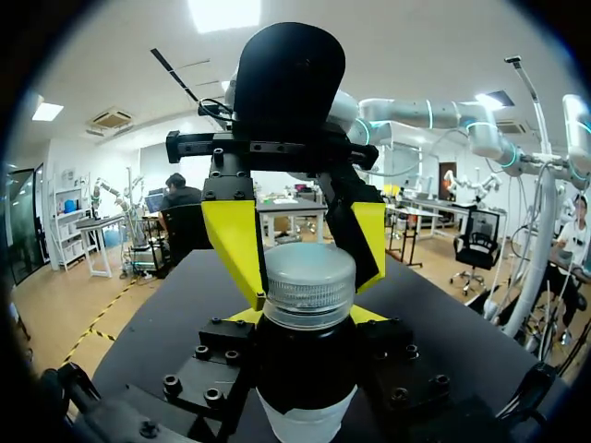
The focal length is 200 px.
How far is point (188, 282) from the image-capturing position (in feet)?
1.30

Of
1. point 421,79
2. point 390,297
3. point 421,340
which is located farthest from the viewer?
point 421,79

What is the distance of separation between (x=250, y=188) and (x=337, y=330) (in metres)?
0.08

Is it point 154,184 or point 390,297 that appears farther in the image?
point 154,184

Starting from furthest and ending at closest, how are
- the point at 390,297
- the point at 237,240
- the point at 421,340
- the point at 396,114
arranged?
1. the point at 396,114
2. the point at 390,297
3. the point at 421,340
4. the point at 237,240

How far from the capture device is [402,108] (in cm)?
51.5

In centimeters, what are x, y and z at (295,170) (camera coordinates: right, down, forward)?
(-0.5, -4.5, 14.6)

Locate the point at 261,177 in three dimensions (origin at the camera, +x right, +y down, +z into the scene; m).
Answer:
(-0.941, -1.180, 4.393)

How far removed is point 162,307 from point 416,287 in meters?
0.53

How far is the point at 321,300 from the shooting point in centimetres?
7.1

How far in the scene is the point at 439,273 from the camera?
213.8 centimetres

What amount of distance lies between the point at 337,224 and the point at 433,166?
6281 millimetres

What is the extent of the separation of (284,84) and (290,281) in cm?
12.4

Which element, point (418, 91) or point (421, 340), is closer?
point (421, 340)

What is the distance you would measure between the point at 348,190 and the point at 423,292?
0.37m

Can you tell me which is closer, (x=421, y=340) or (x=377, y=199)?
(x=377, y=199)

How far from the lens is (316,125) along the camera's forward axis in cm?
13.1

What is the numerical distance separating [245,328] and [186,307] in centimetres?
32.3

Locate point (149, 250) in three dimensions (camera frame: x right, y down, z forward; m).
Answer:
(-2.102, 0.307, 2.074)

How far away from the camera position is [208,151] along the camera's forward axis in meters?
0.12

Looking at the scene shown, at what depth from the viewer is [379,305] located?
32.1 centimetres

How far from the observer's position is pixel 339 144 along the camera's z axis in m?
0.13

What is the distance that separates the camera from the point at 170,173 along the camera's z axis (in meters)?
4.04
